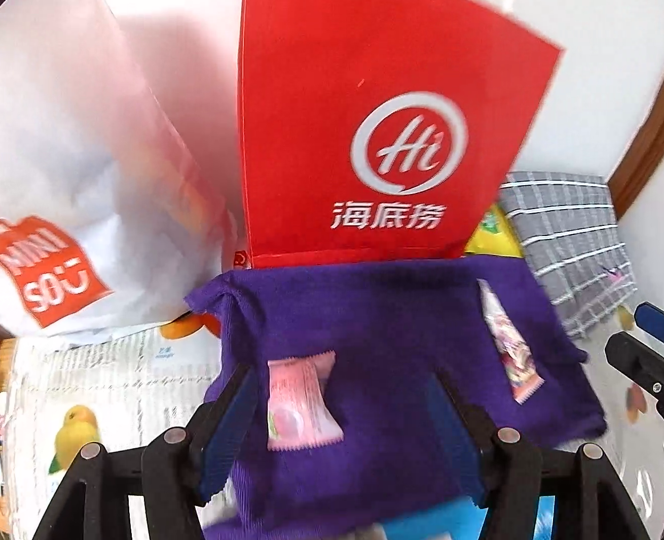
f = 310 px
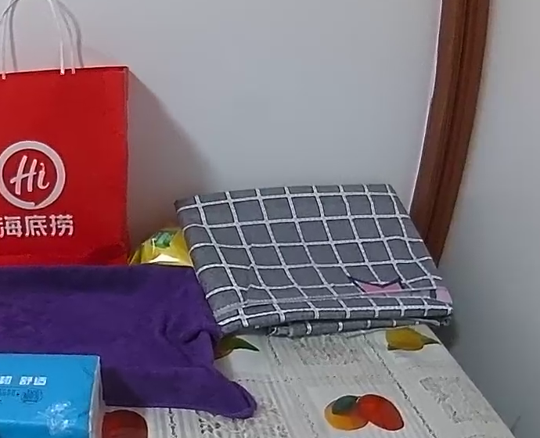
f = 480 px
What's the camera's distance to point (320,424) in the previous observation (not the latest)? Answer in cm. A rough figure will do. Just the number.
20
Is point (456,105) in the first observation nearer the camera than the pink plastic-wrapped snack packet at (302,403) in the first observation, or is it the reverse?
point (456,105) in the first observation
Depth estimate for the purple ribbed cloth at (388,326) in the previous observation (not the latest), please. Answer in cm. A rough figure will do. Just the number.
28
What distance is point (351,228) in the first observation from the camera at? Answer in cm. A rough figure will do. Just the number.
25
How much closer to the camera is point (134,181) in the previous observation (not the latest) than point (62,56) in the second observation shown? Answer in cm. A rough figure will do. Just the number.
41
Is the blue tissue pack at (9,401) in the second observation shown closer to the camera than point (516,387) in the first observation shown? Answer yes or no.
no
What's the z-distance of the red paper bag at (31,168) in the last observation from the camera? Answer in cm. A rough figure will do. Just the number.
50
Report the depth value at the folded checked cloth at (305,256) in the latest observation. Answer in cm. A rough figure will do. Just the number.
63
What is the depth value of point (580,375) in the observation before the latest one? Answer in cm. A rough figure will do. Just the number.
23
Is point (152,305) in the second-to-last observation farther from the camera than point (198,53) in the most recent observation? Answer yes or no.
no
